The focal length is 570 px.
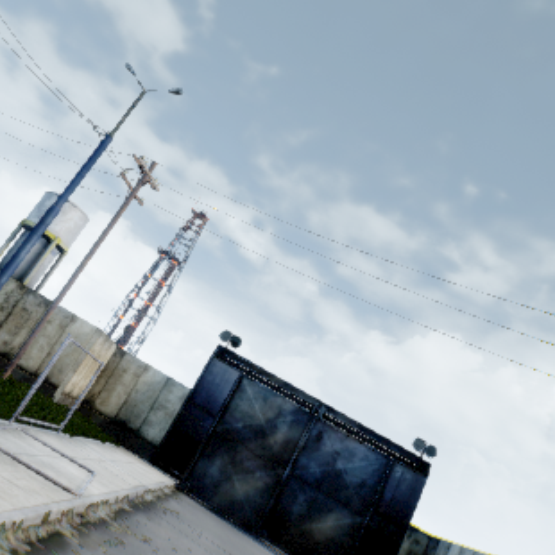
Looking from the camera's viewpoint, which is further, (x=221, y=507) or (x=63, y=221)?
(x=63, y=221)

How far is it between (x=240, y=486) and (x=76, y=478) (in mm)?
16397

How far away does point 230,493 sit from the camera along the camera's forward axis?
25.9 metres

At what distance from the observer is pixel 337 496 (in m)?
26.3

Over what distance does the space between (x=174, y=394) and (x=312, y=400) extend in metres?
6.48

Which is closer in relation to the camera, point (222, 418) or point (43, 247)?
point (222, 418)

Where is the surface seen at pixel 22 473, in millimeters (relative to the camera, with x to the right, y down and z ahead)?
(-3735, 2797, 8375)

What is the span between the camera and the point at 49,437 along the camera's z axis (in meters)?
14.0

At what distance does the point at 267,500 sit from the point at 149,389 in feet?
23.6

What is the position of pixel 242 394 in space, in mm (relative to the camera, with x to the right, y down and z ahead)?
(-1747, 5319, 27241)

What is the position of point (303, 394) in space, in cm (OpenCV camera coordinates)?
(111, 538, 2775)

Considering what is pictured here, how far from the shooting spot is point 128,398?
26652mm

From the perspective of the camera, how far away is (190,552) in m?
11.8

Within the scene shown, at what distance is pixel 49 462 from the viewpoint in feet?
34.7

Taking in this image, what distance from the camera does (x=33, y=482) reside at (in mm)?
8236

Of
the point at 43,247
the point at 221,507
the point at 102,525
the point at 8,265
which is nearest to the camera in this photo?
the point at 102,525

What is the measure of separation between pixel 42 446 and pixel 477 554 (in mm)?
16059

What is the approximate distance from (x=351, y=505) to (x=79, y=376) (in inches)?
516

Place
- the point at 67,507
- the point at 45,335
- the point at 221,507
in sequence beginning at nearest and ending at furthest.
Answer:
the point at 67,507 → the point at 45,335 → the point at 221,507

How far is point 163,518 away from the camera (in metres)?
14.1

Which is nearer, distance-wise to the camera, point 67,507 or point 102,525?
point 67,507

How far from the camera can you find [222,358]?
27.5 m

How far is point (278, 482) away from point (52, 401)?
10.4 meters
